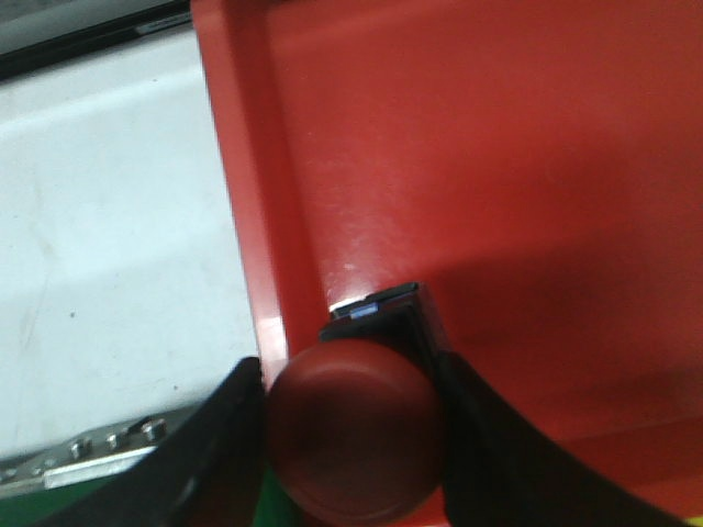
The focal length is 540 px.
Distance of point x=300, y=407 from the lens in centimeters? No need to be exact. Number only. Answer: 10
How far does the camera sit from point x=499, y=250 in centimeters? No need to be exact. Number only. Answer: 23
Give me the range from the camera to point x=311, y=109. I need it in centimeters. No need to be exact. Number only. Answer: 25
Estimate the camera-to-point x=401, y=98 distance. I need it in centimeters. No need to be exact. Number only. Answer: 24
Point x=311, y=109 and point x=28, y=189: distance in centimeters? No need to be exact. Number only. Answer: 14
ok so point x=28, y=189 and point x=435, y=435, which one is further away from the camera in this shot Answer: point x=28, y=189
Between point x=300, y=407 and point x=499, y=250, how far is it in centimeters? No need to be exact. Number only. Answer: 15
